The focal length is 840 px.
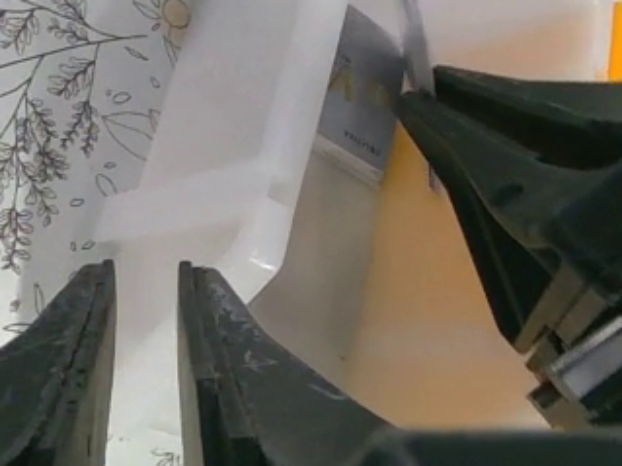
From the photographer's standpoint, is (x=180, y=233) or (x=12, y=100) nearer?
(x=180, y=233)

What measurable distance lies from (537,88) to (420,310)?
9.4cm

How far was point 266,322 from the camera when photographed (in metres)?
0.276

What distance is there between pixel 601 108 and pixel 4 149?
0.149 metres

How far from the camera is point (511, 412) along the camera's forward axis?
0.828ft

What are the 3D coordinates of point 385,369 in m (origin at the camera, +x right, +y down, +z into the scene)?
(0.023, 0.045, 0.290)

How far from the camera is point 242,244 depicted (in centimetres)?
17.9

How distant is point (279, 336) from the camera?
0.280m

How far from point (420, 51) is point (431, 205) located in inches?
2.09

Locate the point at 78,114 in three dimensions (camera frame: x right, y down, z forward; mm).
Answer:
(-68, -35, 239)

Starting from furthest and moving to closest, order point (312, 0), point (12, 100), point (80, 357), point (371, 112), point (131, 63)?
1. point (371, 112)
2. point (131, 63)
3. point (12, 100)
4. point (312, 0)
5. point (80, 357)

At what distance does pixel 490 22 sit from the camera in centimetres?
30.1

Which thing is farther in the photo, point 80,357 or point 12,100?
point 12,100

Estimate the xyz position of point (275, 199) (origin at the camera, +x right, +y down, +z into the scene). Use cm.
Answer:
(-0.8, -0.7, 18.3)

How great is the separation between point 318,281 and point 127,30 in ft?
0.351

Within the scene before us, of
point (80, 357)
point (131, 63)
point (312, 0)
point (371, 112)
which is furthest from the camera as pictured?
point (371, 112)

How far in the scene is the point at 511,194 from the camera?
19.2 centimetres

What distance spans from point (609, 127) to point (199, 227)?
90 millimetres

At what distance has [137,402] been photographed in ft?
0.772

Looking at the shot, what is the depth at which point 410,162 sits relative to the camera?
0.314 m

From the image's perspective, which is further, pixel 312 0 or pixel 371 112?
pixel 371 112

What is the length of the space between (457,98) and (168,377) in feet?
0.362

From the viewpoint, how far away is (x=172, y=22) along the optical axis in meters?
0.266
